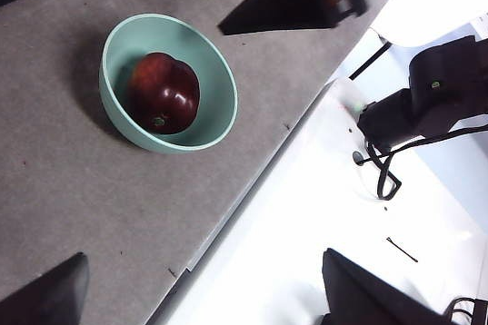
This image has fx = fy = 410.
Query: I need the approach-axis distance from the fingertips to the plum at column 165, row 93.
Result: 215 millimetres.
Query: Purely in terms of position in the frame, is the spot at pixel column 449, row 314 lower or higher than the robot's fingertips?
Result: Lower.
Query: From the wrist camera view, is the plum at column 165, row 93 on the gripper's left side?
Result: Yes.
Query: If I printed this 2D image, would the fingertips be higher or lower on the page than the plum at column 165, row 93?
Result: Lower.
